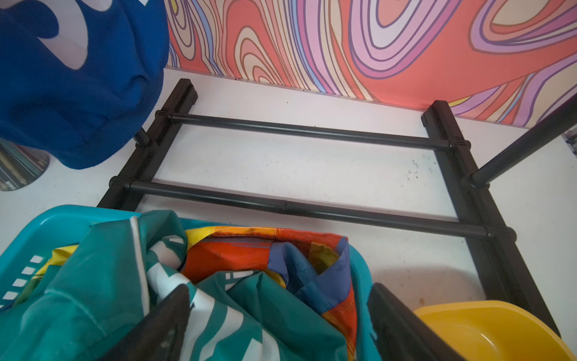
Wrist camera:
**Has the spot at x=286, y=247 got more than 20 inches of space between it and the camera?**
No.

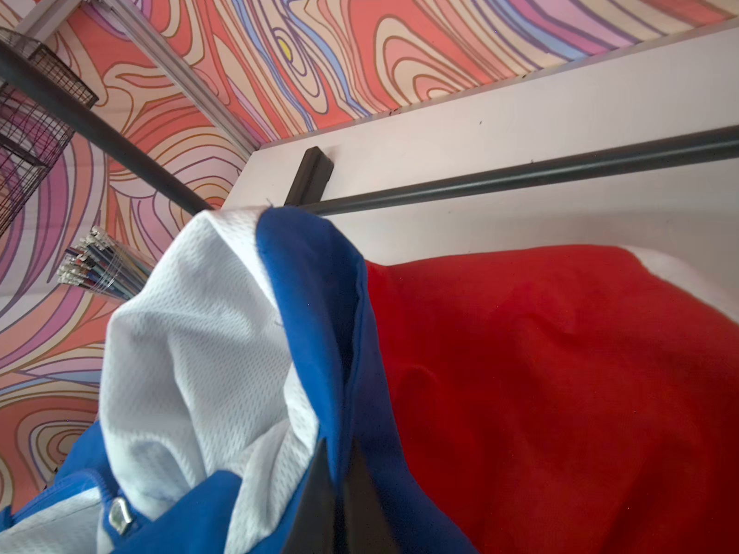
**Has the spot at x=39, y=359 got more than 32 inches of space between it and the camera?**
No.

